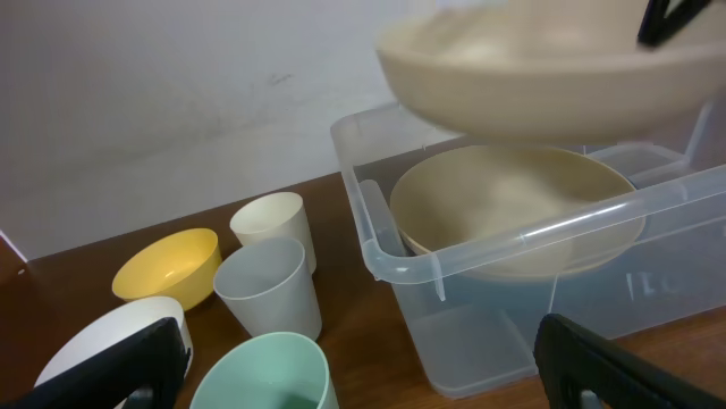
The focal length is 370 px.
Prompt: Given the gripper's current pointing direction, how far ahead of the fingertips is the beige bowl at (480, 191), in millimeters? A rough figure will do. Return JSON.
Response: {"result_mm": 291}

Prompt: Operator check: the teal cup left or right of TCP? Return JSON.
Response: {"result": "left"}

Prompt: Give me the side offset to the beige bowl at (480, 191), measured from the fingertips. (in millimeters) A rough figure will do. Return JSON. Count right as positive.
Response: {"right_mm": 124}

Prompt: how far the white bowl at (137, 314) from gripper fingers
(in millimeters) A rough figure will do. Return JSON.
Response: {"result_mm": 350}

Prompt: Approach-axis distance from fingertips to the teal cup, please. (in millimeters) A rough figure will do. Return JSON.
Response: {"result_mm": 91}

